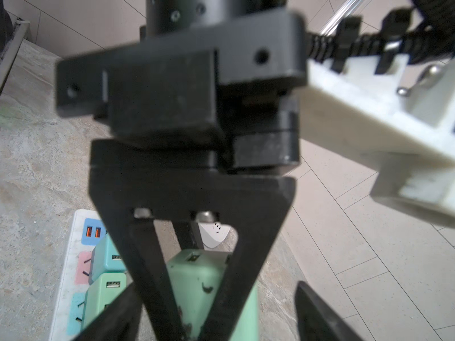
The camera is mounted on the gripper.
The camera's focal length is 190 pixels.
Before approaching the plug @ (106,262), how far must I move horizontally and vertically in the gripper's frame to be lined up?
Move the gripper 10.4 centimetres to the left and 6.4 centimetres down.

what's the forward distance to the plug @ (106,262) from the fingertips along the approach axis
Around 7.8 centimetres forward.

